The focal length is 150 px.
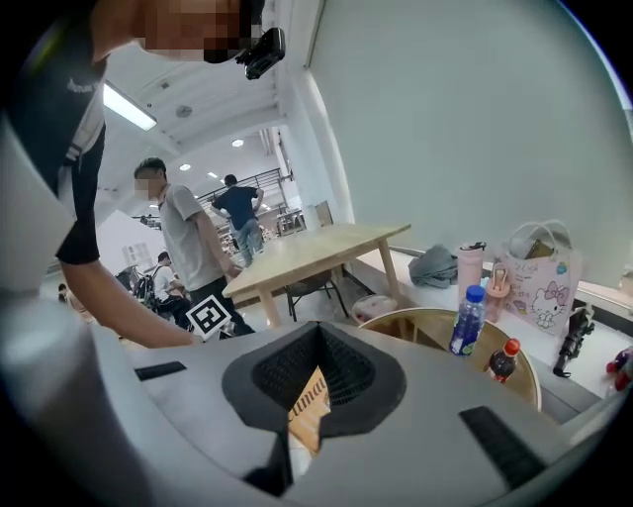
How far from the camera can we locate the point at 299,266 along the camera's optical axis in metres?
0.490

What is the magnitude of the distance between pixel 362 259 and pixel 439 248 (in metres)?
0.705

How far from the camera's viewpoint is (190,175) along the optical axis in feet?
15.339

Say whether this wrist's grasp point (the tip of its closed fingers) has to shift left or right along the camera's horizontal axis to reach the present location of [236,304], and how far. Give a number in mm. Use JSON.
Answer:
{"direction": "left", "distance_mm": 1145}

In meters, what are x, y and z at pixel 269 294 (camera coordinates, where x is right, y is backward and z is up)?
(-0.202, -0.585, -0.188)

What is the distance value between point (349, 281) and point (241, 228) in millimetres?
1721

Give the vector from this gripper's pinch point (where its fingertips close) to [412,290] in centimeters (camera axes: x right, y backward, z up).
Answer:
(50.8, -59.7, -16.8)

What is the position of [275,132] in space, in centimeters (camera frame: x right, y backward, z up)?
(-172.1, -496.1, 466.0)

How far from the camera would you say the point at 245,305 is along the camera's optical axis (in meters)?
1.907

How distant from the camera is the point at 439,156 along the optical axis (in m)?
0.495

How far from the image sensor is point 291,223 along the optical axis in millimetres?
2745

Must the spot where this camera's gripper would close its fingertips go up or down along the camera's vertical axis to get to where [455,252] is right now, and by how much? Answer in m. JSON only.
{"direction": "up", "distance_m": 0.038}

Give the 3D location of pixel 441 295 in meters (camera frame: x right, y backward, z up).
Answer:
(0.573, -0.565, -0.217)

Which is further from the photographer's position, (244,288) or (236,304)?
(236,304)

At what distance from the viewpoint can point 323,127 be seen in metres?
1.245

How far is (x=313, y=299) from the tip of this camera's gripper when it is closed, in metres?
1.627

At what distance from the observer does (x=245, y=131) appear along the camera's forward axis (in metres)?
2.031

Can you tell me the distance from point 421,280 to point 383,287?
39.1 cm

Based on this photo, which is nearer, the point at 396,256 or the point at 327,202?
the point at 396,256

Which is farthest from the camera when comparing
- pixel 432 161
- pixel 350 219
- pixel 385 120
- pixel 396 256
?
pixel 350 219

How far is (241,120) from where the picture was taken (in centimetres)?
191.3

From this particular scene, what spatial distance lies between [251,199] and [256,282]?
203.5cm

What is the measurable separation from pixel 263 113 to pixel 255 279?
293.7 centimetres

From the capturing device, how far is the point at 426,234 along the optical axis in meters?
0.750

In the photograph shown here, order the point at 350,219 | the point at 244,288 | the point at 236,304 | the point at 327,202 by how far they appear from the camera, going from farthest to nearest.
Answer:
the point at 236,304 → the point at 327,202 → the point at 350,219 → the point at 244,288

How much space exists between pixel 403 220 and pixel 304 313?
4.012ft

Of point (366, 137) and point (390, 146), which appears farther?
point (366, 137)
